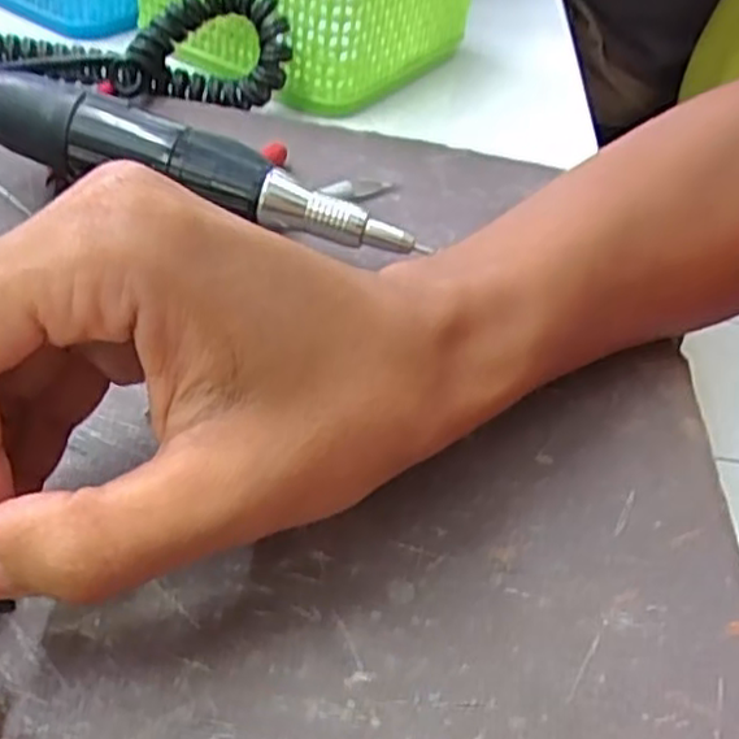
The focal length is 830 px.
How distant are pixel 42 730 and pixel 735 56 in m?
1.162

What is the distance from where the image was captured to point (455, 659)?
0.615 ft

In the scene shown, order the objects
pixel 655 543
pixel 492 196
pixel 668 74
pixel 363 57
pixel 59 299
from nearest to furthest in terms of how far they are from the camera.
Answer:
pixel 59 299 < pixel 655 543 < pixel 492 196 < pixel 363 57 < pixel 668 74

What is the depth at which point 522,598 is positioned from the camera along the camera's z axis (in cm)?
20.3

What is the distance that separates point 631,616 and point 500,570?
0.033 metres

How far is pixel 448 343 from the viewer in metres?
0.195

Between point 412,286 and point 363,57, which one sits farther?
point 363,57

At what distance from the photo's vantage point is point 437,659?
0.612 ft

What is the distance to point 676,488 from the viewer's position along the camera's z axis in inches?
9.41

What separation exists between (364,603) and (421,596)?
0.014 meters

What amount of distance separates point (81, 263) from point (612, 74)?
1.178 meters

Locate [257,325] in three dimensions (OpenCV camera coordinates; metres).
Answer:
(-0.021, -0.008, 0.157)

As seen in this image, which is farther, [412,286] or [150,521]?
[412,286]

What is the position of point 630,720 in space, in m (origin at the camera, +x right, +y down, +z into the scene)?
(0.058, 0.078, 0.181)

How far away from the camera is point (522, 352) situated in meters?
0.208

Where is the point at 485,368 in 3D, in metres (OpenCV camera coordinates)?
(0.027, 0.000, 0.201)

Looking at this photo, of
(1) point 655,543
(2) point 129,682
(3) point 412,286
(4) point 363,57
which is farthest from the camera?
(4) point 363,57

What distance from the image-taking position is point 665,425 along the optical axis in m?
0.261

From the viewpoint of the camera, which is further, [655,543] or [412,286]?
[655,543]

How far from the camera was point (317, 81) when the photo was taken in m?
0.386

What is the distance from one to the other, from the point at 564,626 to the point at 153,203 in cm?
13.5

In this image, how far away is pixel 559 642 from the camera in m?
0.196

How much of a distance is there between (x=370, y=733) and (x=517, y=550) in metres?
0.065
